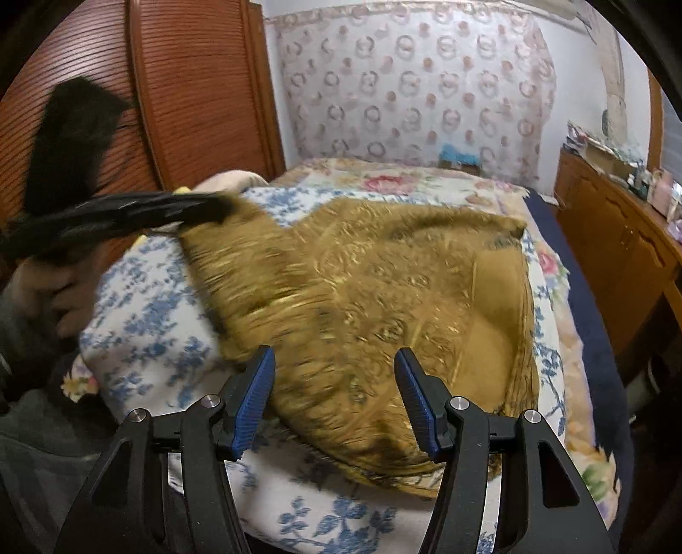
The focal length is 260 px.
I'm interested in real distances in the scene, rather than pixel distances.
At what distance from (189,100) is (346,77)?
1415 mm

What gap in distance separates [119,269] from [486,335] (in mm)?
536

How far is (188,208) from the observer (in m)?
0.135

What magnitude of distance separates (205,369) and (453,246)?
27.0cm

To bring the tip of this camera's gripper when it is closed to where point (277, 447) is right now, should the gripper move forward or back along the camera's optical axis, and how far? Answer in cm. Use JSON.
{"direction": "forward", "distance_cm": 2.1}

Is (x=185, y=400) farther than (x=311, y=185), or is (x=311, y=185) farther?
(x=311, y=185)

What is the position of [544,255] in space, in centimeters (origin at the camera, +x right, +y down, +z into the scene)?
(70.1, -9.0, 66.6)

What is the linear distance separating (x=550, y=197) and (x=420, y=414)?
7.818 feet

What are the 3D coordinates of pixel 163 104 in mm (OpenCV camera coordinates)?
(-659, -689, 675)

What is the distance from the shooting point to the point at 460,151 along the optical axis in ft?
5.579

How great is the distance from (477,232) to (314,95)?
7.189 feet

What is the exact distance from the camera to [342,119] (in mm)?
1900

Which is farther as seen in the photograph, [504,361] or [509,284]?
[509,284]

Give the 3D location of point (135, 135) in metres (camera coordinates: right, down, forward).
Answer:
(-0.737, -0.548, 0.648)

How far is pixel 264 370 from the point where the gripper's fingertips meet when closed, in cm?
4.3

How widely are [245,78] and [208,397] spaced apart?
150.1 cm

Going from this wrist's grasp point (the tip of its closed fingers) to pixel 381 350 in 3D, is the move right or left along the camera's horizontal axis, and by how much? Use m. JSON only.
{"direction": "right", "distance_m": 0.033}

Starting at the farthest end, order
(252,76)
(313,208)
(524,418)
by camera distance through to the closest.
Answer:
1. (252,76)
2. (313,208)
3. (524,418)

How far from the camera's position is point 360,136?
6.387 ft

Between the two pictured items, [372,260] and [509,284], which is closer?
[509,284]

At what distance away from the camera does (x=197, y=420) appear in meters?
0.063

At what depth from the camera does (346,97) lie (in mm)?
1752

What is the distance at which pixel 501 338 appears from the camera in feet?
0.532

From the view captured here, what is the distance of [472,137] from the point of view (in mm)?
1589

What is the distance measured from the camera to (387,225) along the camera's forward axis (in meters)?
0.314

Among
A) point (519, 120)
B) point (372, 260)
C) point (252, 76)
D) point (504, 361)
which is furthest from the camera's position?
point (519, 120)

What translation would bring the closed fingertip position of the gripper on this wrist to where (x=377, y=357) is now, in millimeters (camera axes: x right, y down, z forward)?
(29, 17, 50)
